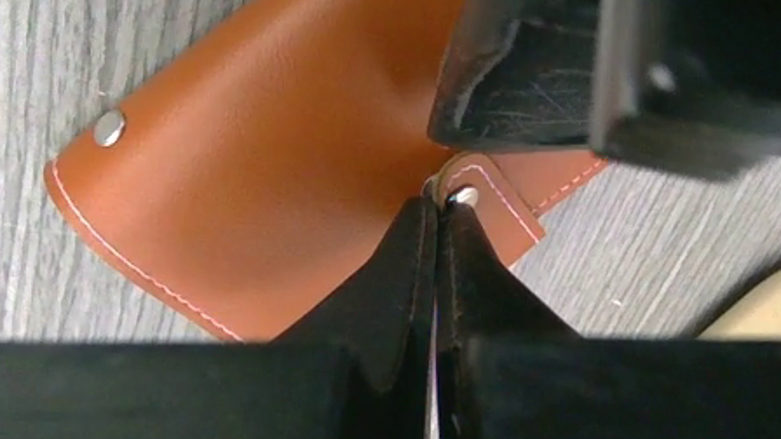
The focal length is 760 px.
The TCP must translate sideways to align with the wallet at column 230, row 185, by four centimetres left.
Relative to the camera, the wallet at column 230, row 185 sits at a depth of thirteen centimetres.
